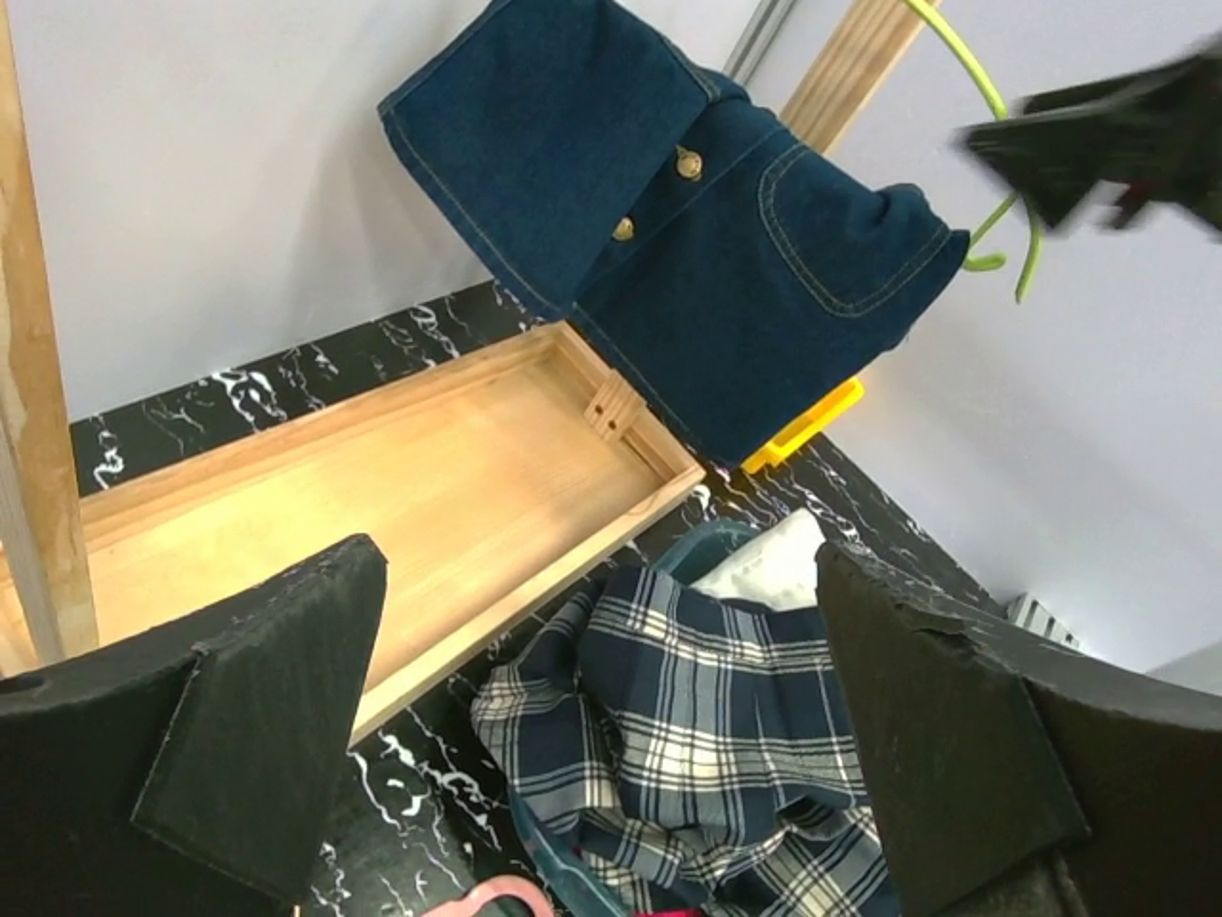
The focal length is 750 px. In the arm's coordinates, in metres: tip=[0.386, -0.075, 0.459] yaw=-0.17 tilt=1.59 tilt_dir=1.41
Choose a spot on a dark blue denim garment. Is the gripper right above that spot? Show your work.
Dark blue denim garment: pixel (770, 276)
Where the gripper would land: below the picture
Error right in the picture ≈ 0.177 m
Error up in the picture ≈ 0.372 m
Picture right, in the arm's axes = (cos(yaw), sin(yaw)) = (cos(-0.17), sin(-0.17)) = (0.986, -0.169)
Picture up, in the arm's axes = (-sin(yaw), cos(yaw)) = (0.169, 0.986)
Move = error right × picture right + error up × picture up = 0.177 × (0.986, -0.169) + 0.372 × (0.169, 0.986) = (0.237, 0.337) m
Goal = tip + move = (0.386, -0.075) + (0.237, 0.337) = (0.623, 0.262) m
Distance to move = √(0.237² + 0.337²) = 0.412 m
Lined up (within 0.02 m)? 0.412 ≥ 0.02, so no
